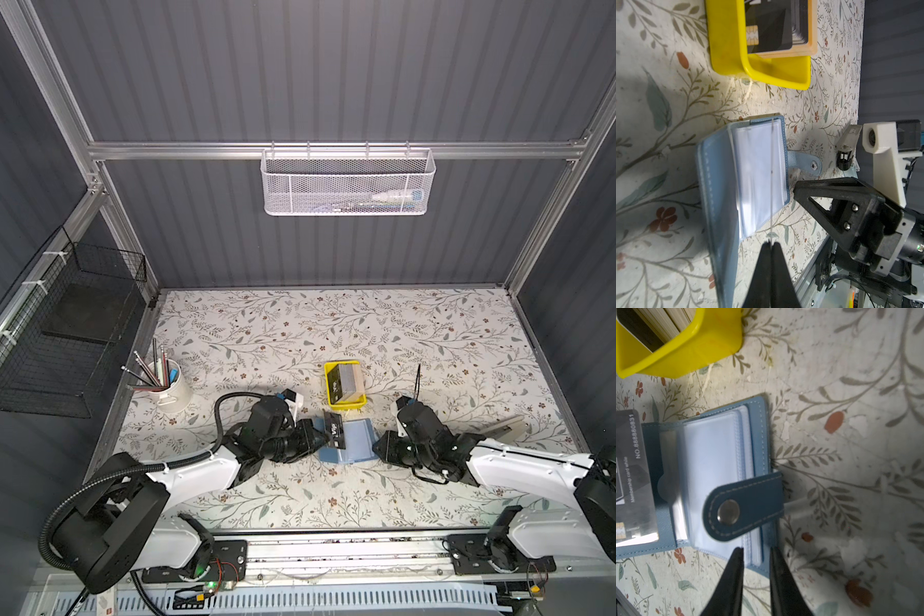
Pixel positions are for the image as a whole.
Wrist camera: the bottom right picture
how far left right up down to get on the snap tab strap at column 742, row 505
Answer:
0.7 centimetres left / 3.8 centimetres up
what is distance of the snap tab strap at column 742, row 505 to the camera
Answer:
7.4 centimetres
